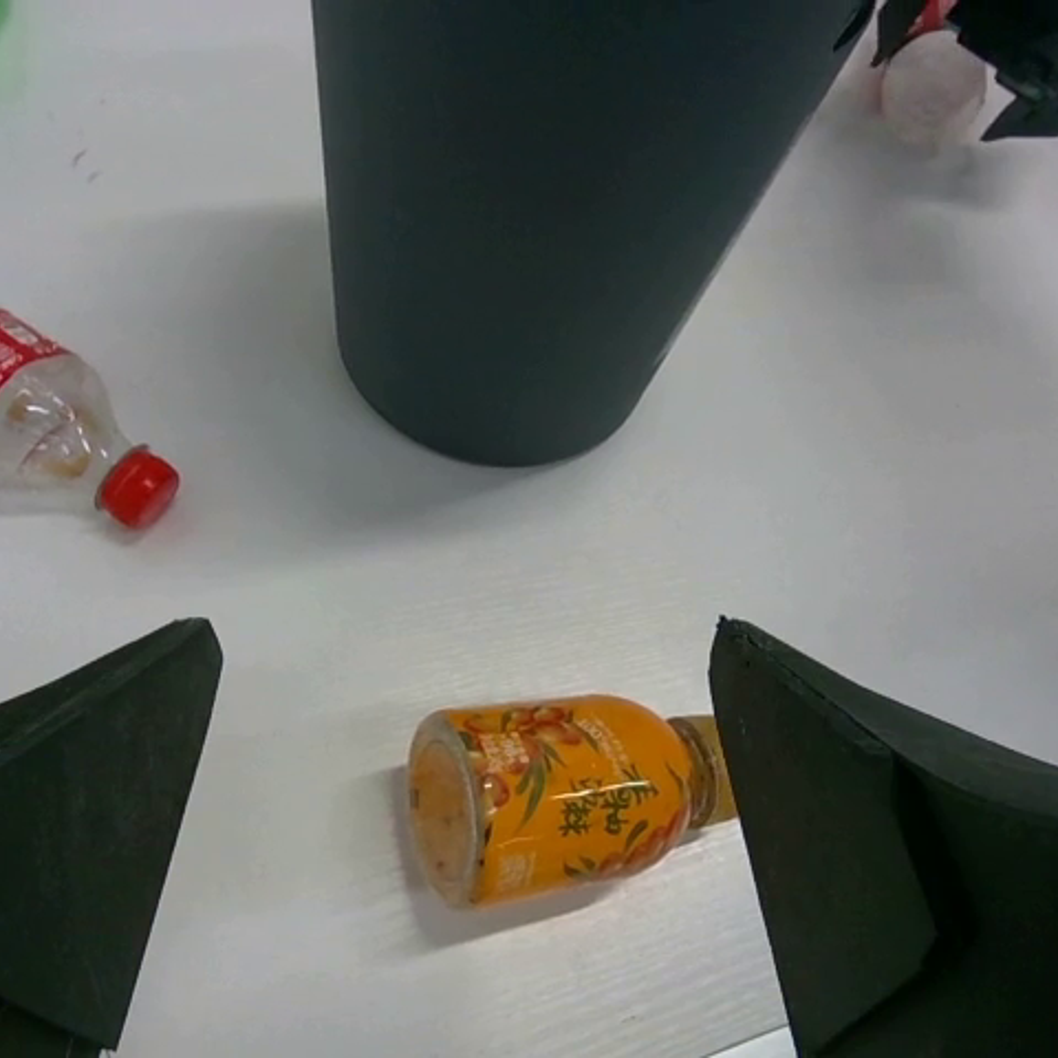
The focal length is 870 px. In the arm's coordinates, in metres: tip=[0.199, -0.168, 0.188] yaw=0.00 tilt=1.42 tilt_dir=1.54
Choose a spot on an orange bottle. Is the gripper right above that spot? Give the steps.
Orange bottle: pixel (552, 799)
Where the gripper would land: (384, 854)
Gap right in the picture ~ 0.047 m
Gap up in the picture ~ 0.006 m
Picture right, in the arm's axes = (cos(yaw), sin(yaw)) = (cos(0.00), sin(0.00)) = (1.000, 0.000)
Picture up, in the arm's axes = (-sin(yaw), cos(yaw)) = (0.000, 1.000)
Move = gap right * picture right + gap up * picture up = 0.047 * (1.000, 0.000) + 0.006 * (0.000, 1.000) = (0.047, 0.006) m
Target = tip + move = (0.199, -0.168) + (0.047, 0.006) = (0.246, -0.162) m
Distance to move = sqrt(0.047**2 + 0.006**2) = 0.047 m
Lined up (within 0.02 m)? 0.047 >= 0.02, so no
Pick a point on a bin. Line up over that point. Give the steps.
Bin: pixel (552, 221)
Where the gripper would land: (384, 854)
Gap right in the picture ~ 0.033 m
Gap up in the picture ~ 0.158 m
Picture right, in the arm's axes = (cos(yaw), sin(yaw)) = (cos(0.00), sin(0.00)) = (1.000, 0.000)
Picture up, in the arm's axes = (-sin(yaw), cos(yaw)) = (0.000, 1.000)
Move = gap right * picture right + gap up * picture up = 0.033 * (1.000, 0.000) + 0.158 * (0.000, 1.000) = (0.033, 0.158) m
Target = tip + move = (0.199, -0.168) + (0.033, 0.158) = (0.232, -0.010) m
Distance to move = sqrt(0.033**2 + 0.158**2) = 0.161 m
Already lined up (within 0.02 m)? 0.161 >= 0.02, so no
